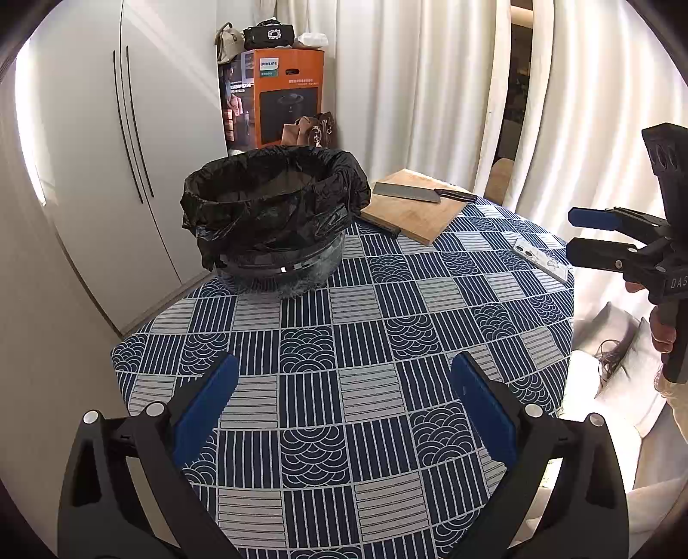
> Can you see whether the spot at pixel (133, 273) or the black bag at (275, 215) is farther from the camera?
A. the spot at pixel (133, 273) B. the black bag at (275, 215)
A
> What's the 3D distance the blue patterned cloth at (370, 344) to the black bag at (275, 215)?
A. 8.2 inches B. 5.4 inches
A
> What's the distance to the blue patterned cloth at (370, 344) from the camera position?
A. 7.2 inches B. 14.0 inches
B
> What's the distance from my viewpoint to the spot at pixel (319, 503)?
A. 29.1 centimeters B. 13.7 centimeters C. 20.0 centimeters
C
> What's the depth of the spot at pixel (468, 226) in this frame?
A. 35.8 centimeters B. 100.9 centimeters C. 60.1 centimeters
C
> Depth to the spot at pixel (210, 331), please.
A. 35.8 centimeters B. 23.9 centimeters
A
